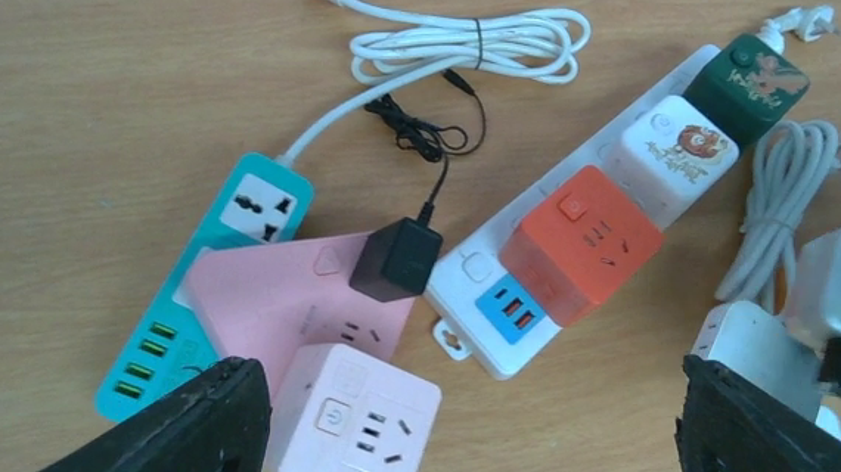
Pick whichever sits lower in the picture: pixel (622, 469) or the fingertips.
pixel (622, 469)
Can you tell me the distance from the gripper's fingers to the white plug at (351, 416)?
approx. 0.171 m
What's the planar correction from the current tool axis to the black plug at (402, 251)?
0.036 m to the left, 0.081 m down
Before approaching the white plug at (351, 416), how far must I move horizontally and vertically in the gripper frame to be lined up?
0.052 m to the left, 0.124 m down
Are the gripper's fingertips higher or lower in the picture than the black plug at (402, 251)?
lower
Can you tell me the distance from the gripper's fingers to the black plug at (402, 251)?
approx. 0.194 m
